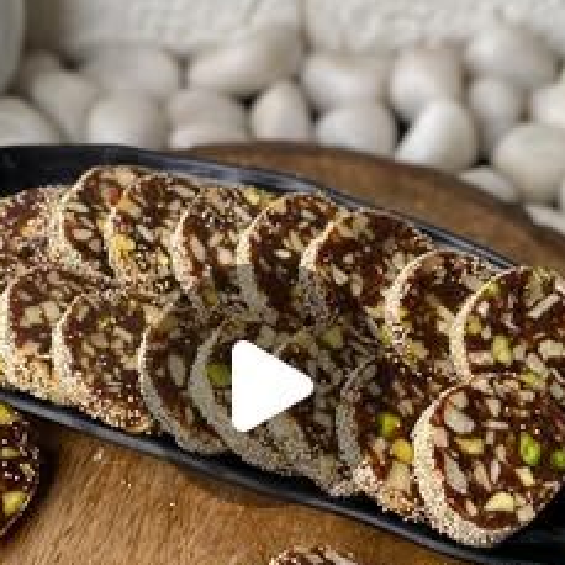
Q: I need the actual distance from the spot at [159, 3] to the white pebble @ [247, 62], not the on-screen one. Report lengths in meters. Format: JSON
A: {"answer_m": 0.032}
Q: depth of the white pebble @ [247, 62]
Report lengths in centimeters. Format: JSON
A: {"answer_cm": 71.4}
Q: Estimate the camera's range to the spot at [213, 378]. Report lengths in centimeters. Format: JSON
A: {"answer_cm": 58.1}
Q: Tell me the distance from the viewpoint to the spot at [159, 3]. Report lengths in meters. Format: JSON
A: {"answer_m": 0.723}
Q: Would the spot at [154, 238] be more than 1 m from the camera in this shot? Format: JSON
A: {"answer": false}
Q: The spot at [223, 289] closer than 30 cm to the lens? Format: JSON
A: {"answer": false}
